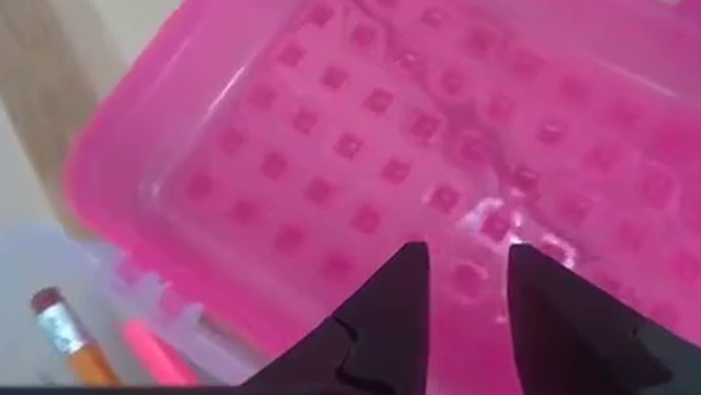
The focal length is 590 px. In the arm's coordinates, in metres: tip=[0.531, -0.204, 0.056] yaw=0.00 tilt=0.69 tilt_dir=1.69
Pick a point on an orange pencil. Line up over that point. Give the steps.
Orange pencil: at (78, 348)
Going straight down, the gripper lands at: (469, 297)
Gap right in the image: about -0.110 m
Gap up in the image: about -0.015 m
Image right, in the arm's axes = (cos(yaw), sin(yaw)) = (cos(0.00), sin(0.00)) = (1.000, 0.000)
Image up, in the arm's axes = (-sin(yaw), cos(yaw)) = (0.000, 1.000)
Move = gap right * image right + gap up * image up = -0.110 * (1.000, 0.000) + (-0.015) * (0.000, 1.000) = (-0.110, -0.015) m
Target = tip + move = (0.531, -0.204) + (-0.110, -0.015) = (0.421, -0.219) m
Length of the move = sqrt((-0.110)^2 + (-0.015)^2) = 0.111 m
Already lined up (within 0.02 m)? 0.111 >= 0.02, so no
